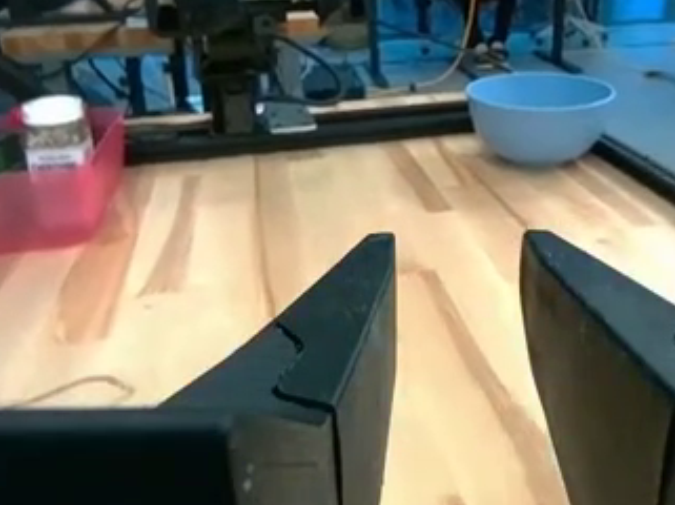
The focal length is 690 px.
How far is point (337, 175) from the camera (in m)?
0.683
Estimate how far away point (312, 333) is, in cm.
7.2
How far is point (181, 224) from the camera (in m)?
0.583
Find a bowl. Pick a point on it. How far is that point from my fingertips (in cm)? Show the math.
Where the fingertips would meet: at (471, 273), depth ≈ 10.9 cm
Bowl: at (539, 112), depth ≈ 63.7 cm
Ahead = object depth - fingertip depth = 63.7 - 10.9 = 52.8 cm
Right of the fingertips ≈ 11.4 cm
Down from the fingertips ≈ -5.9 cm
Distance = sqrt(ahead^2 + right^2 + down^2) = sqrt(52.8^2 + 11.4^2 + (-5.9)^2) = 54.3 cm
